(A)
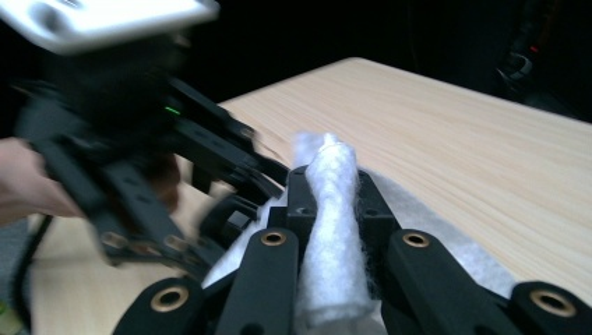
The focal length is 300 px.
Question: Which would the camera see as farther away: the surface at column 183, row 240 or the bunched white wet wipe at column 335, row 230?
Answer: the surface at column 183, row 240

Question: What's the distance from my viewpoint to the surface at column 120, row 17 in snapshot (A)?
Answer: 10.6cm

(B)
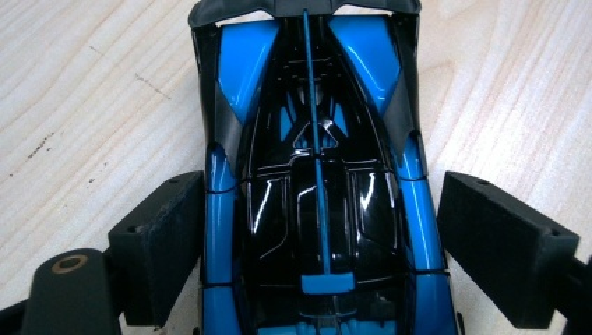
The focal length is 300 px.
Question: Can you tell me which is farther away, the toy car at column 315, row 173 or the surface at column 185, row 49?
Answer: the surface at column 185, row 49

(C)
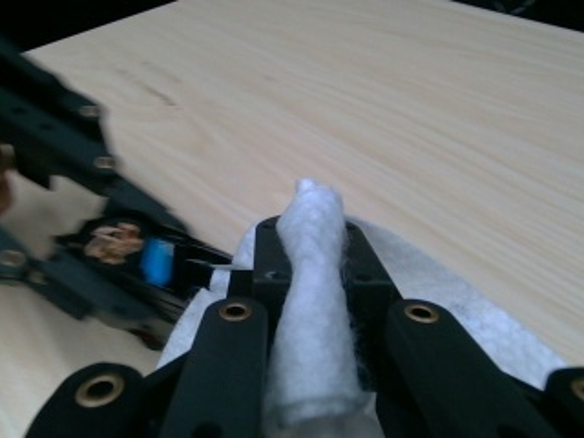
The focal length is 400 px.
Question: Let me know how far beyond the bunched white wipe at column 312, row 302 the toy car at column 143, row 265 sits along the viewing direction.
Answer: 5.2cm

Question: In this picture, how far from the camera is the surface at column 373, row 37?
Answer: 38.9cm

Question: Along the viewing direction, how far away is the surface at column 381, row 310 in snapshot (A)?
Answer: 7.0cm

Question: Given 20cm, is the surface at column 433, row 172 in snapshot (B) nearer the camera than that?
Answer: yes

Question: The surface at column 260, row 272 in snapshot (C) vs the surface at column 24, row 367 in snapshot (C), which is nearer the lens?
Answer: the surface at column 260, row 272 in snapshot (C)

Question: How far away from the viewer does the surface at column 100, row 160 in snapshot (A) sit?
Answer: 12.8cm

